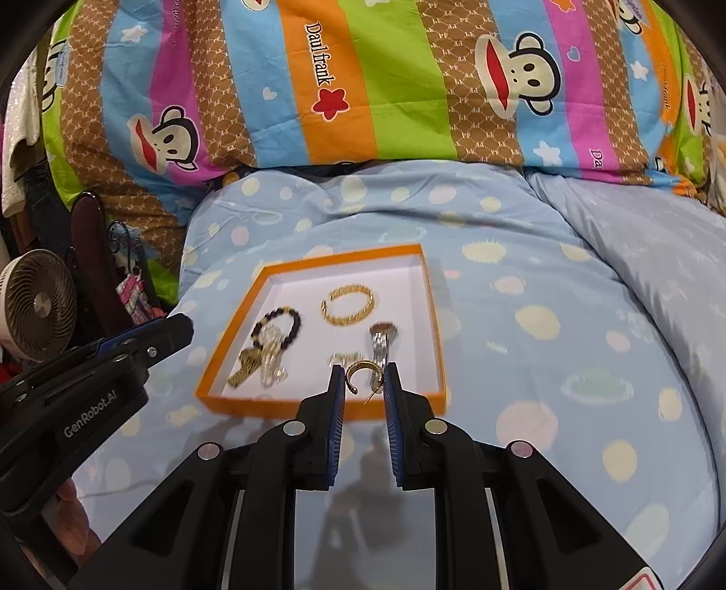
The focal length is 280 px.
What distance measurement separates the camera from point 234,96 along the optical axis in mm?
418

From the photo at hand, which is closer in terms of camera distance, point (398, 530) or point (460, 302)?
point (398, 530)

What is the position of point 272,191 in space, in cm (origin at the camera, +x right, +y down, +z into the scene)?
(-19.4, -24.0, 53.7)

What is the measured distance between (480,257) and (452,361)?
174 mm

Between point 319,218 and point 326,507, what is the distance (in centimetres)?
44.9

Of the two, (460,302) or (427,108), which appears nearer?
(460,302)

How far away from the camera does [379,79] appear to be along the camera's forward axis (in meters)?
0.40

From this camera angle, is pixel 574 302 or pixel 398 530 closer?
pixel 398 530

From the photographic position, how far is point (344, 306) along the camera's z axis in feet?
1.00

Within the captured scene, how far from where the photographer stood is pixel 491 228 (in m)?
0.37

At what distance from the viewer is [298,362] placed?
0.840 feet

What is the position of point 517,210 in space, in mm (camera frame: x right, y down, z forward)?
(239, -147, 374)

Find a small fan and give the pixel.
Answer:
[38, 304]

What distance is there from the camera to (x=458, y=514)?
46mm

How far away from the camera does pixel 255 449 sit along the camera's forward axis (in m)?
0.07

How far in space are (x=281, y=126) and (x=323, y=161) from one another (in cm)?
11.7

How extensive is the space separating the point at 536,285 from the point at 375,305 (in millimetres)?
184

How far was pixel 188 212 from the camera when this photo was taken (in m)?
0.60
